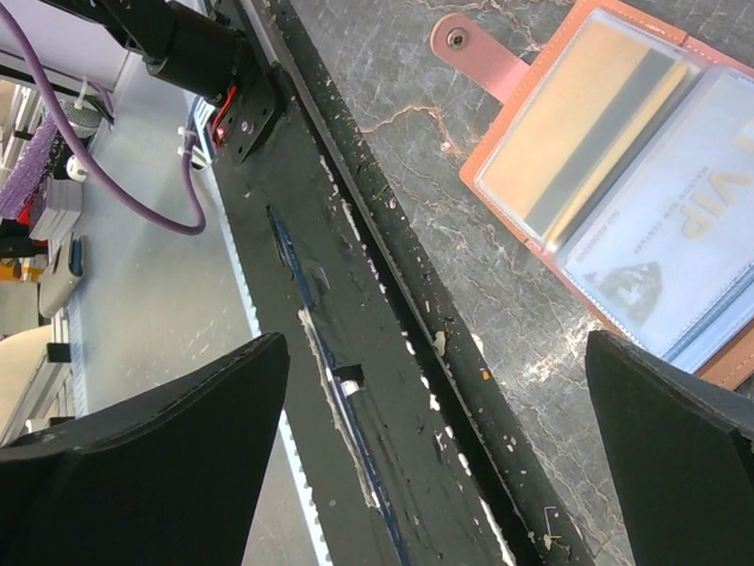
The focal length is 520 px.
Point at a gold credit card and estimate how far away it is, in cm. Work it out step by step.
Location: (609, 86)
Endpoints: (508, 212), (644, 40)
Size in the image = √((644 − 508)² + (212 − 40)²) = 219 px
True size ≈ 8.8 cm
Distance = focal length × true size ÷ size in the image = 520 × 8.8 ÷ 219 = 20.9 cm
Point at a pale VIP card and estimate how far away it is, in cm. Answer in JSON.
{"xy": [746, 163], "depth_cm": 17.3}
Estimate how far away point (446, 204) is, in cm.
27.5
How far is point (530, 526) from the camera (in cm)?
22.4
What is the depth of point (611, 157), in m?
0.21
